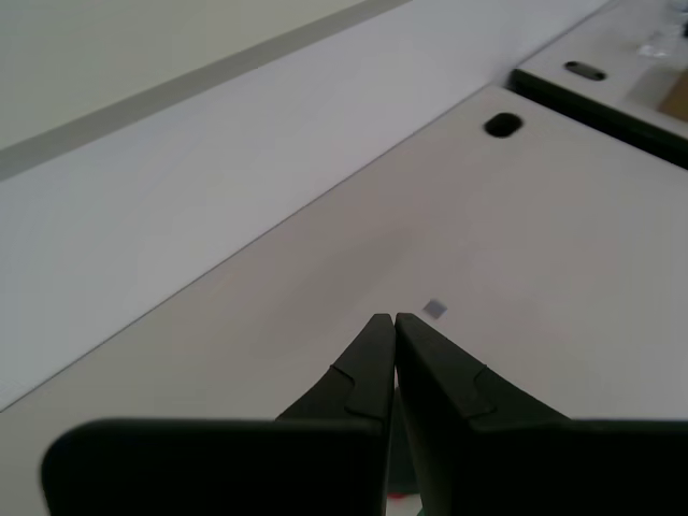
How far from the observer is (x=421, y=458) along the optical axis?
7.8 centimetres

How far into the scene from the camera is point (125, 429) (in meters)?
0.033

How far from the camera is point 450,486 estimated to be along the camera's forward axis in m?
0.063

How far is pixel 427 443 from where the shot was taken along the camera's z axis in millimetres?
74

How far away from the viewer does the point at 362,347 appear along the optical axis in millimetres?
81

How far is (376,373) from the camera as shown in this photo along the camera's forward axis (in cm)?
7.0

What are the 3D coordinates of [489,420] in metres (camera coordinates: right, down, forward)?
(0.019, 0.022, 0.056)

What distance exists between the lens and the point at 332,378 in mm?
67

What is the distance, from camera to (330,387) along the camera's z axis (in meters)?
0.066

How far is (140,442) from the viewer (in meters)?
0.034

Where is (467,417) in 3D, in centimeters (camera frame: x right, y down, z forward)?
(1.6, 2.2, 5.7)

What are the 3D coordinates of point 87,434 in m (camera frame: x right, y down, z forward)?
(-0.021, 0.014, 0.034)
